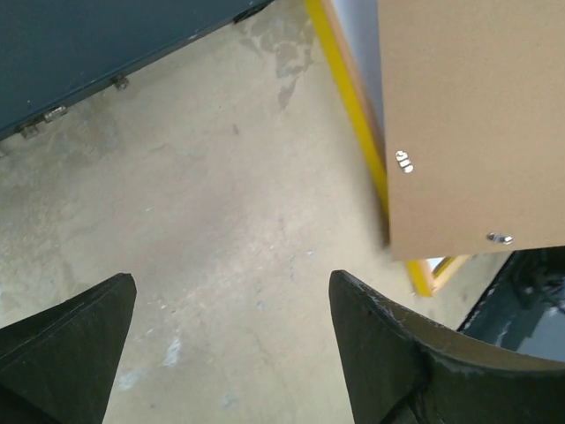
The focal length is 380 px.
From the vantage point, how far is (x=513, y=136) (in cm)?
34.7

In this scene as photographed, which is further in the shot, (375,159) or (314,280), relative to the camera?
(375,159)

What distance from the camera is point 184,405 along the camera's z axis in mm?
300

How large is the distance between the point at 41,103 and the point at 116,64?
0.170ft

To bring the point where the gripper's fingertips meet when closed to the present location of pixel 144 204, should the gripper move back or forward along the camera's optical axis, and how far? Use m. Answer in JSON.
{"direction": "forward", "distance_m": 0.135}

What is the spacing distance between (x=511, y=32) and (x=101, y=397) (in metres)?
0.374

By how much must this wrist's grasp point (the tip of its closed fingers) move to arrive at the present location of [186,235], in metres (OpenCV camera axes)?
(-0.058, -0.008, 0.155)

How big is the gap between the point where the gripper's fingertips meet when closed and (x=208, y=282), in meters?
0.174

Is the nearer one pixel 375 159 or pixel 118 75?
pixel 118 75

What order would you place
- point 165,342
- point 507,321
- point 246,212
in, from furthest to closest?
1. point 507,321
2. point 246,212
3. point 165,342

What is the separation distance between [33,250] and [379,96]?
0.355m

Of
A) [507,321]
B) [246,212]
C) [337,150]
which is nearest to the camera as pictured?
[246,212]

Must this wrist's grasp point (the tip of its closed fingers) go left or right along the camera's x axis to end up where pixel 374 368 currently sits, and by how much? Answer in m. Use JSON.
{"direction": "right", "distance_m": 0.043}

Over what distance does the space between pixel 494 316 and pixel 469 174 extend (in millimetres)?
288

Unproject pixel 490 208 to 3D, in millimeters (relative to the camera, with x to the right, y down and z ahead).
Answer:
(197, -4, 376)

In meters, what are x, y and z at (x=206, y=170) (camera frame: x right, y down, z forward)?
(-0.064, -0.034, 0.311)

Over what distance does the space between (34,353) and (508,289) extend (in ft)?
2.078

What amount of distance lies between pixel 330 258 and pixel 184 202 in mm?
164

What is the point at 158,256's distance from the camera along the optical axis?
0.288 meters

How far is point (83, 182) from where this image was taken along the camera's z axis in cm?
25.8

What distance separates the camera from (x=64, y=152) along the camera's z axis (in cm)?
25.1

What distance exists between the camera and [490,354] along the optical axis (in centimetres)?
7.2

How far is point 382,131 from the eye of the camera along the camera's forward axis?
413 millimetres

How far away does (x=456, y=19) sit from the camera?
32.1 centimetres

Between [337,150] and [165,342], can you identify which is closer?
[165,342]

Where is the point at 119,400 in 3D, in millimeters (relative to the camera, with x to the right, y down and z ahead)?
(-122, 141, 271)

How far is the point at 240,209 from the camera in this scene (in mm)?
329
